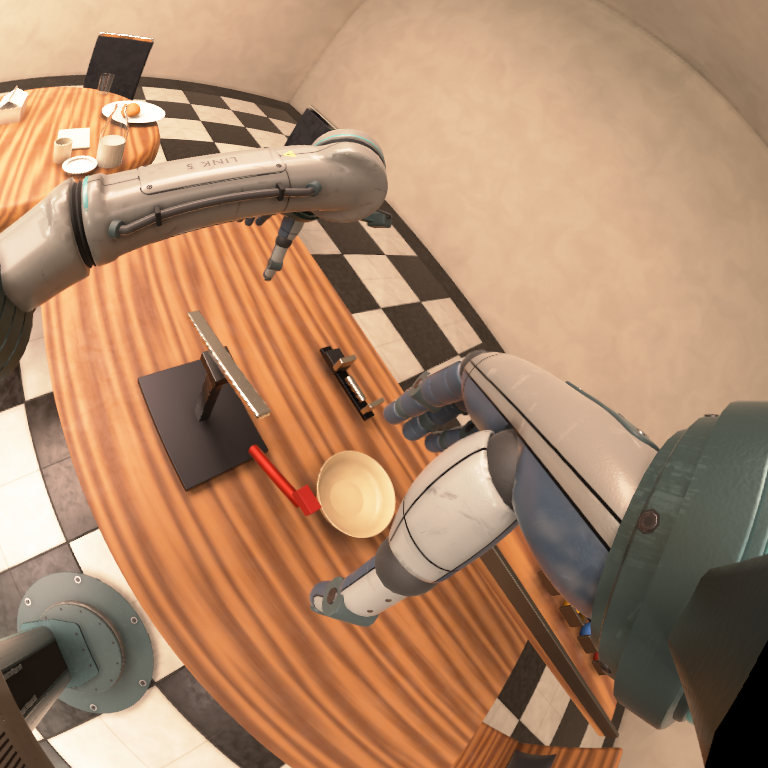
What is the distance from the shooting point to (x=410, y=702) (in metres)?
0.511

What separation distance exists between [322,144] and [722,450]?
1.067ft

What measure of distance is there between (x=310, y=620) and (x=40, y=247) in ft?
2.196

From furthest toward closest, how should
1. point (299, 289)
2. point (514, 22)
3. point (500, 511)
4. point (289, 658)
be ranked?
1. point (514, 22)
2. point (299, 289)
3. point (289, 658)
4. point (500, 511)

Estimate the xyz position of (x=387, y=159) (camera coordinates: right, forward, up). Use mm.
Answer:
(46, 3828, 2967)

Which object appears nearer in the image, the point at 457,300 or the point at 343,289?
the point at 343,289

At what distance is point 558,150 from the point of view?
2.614m

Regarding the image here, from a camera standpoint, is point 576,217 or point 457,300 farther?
point 457,300

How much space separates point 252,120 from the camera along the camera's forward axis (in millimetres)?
3237

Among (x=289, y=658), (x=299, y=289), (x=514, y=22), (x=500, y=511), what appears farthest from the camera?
(x=514, y=22)

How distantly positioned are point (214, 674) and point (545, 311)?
3759 millimetres

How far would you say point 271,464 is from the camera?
573 millimetres

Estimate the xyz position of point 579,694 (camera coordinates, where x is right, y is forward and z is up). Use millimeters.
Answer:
(337, 340, -535)

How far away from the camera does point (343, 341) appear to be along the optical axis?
38.14 inches

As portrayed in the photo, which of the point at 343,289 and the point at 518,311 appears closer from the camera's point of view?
the point at 343,289

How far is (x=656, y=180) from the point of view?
211.3 cm

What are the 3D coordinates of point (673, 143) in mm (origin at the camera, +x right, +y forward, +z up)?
(2807, 1833, 2332)

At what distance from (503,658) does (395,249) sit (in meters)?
3.437

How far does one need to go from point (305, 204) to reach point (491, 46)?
4.628m

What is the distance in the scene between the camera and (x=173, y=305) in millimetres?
679

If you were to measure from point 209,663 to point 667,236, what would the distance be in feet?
13.153

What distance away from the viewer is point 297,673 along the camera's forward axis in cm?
44.6

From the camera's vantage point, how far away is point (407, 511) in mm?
89
